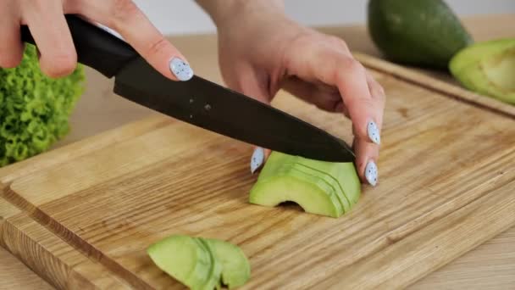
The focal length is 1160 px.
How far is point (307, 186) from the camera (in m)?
0.685
